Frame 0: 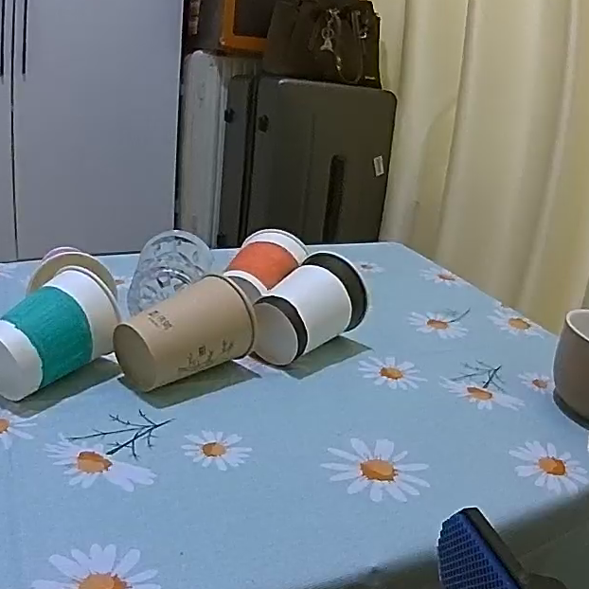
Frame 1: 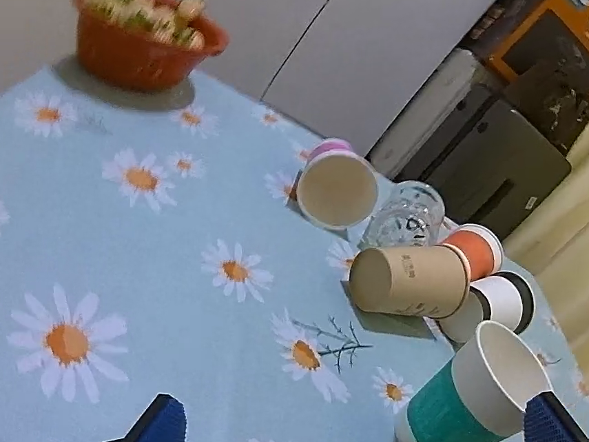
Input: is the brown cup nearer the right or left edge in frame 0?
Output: left
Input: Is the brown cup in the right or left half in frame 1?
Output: right
